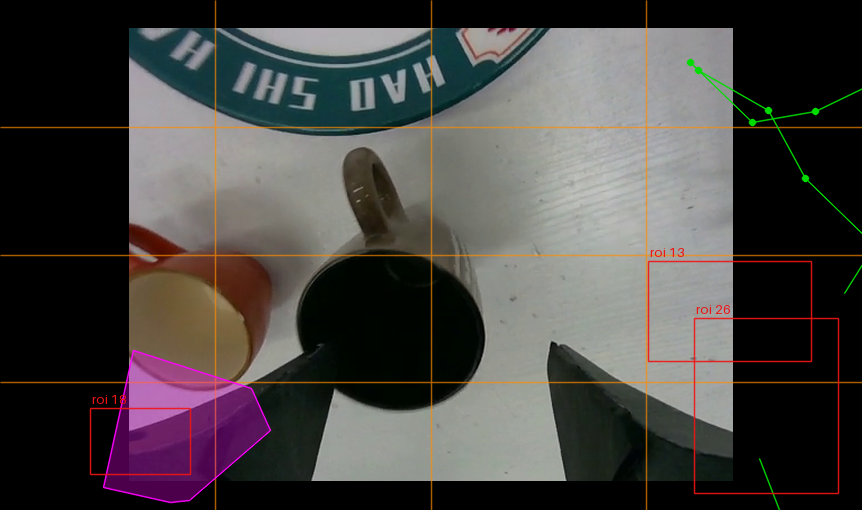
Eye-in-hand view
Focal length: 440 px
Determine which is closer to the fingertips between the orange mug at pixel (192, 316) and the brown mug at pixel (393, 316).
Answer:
brown mug
